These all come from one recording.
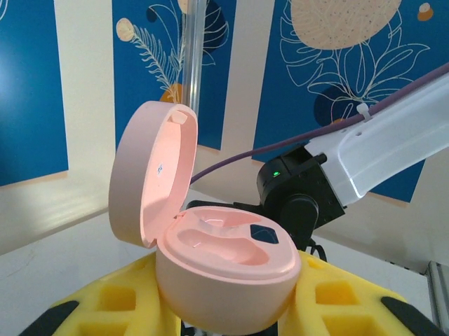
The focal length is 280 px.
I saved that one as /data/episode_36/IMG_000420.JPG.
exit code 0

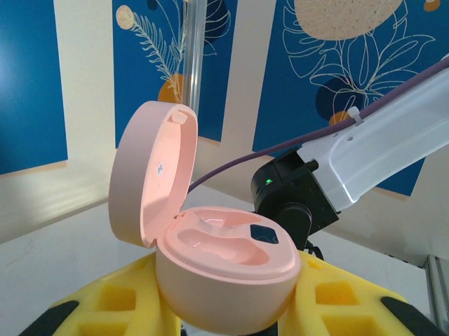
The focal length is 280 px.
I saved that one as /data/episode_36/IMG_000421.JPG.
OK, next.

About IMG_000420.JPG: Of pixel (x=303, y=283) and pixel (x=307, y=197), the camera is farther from pixel (x=307, y=197).
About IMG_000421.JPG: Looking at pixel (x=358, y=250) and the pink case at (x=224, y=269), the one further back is pixel (x=358, y=250).
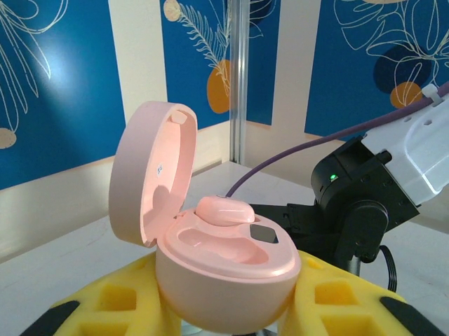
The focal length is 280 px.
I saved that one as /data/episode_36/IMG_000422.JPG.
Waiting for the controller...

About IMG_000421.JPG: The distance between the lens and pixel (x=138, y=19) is 65.8 centimeters.
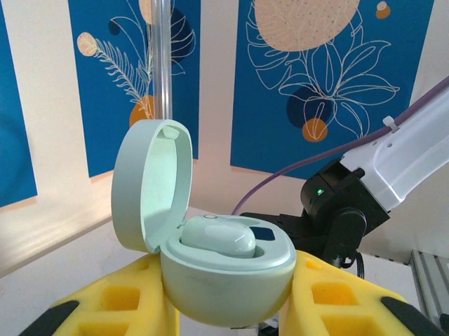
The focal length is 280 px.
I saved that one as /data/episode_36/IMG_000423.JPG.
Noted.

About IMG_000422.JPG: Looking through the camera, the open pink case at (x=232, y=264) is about 6.3 centimeters away.
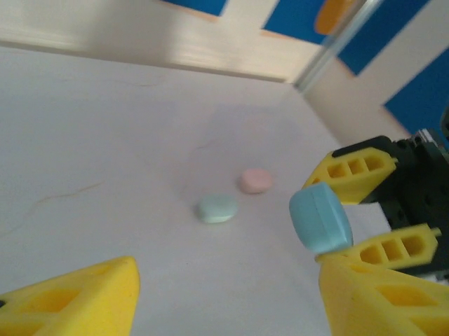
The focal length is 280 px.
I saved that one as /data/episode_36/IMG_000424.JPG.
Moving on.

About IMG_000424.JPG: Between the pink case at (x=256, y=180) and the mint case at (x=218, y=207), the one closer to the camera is the mint case.
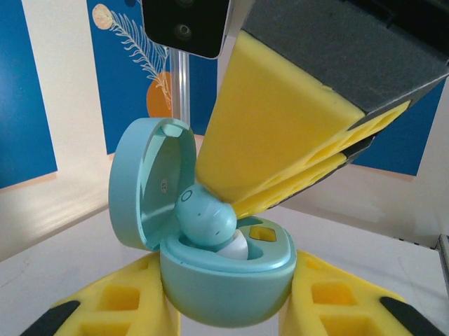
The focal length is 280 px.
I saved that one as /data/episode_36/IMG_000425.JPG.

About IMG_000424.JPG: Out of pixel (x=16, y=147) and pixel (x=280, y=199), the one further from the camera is pixel (x=280, y=199).
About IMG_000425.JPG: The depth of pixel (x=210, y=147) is 6.8 centimeters.
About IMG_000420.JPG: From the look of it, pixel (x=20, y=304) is 41.6 centimeters from the camera.
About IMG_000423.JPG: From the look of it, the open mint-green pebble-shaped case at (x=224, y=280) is 6.5 centimeters from the camera.
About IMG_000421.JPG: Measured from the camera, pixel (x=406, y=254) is 67.2 centimeters away.
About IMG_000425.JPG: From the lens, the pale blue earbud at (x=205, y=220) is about 6.9 centimeters away.
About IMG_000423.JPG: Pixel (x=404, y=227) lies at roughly 65.4 centimeters from the camera.
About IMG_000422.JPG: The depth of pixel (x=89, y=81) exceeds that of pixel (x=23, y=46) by 9.4 centimeters.
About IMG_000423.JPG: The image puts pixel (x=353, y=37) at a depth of 60.7 centimeters.
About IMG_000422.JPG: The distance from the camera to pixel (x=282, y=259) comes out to 7.0 centimeters.
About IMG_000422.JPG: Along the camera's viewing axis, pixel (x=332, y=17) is 66.1 centimeters out.
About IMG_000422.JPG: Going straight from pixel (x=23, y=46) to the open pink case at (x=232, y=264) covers 56.0 centimeters.
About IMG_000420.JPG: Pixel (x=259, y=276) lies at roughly 6.0 centimeters from the camera.
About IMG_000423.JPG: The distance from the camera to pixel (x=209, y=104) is 80.6 centimeters.
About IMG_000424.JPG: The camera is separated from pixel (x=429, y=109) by 65.5 centimeters.
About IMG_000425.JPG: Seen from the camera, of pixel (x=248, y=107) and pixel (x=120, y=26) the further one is pixel (x=120, y=26).
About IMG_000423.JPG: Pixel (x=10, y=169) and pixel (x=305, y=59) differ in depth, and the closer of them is pixel (x=10, y=169).
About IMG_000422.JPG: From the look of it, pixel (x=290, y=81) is 78.0 centimeters from the camera.
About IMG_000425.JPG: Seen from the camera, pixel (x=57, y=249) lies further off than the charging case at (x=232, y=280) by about 47.2 centimeters.
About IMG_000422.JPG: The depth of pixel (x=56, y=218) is 56.5 centimeters.
